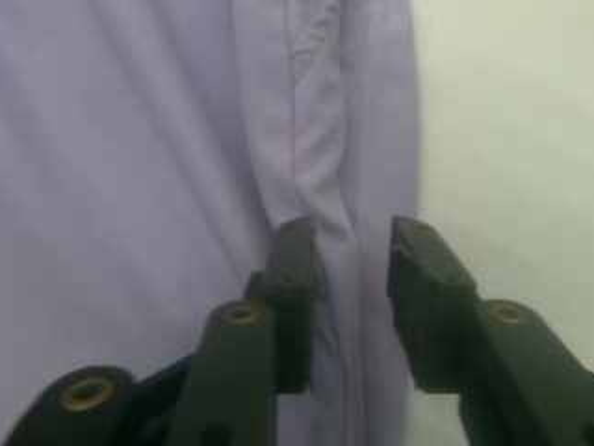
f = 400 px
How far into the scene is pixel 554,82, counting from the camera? Roughly 15.2 centimetres.
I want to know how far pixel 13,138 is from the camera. Around 15.1 centimetres.
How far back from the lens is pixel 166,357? Pixel 166,357 sits about 10.2 centimetres away.
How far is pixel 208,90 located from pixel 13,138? Roughly 7.6 centimetres in a straight line.
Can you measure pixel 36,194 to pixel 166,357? Somewhere around 8.3 centimetres.
